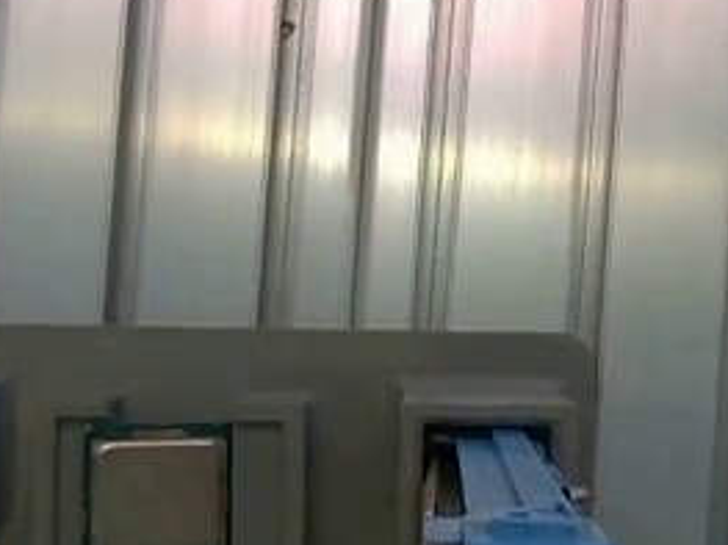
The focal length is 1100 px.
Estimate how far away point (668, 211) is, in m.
0.285
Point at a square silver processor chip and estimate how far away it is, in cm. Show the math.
Pixel: (156, 482)
Endpoints: (89, 502), (225, 502)
Size in the image = 225 - 89 = 136 px
Real size ~ 3.2 cm
Depth = focal length * real size / size in the image = 1100 * 3.2 / 136 = 25.9 cm
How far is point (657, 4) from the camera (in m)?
0.286
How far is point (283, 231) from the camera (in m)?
0.284
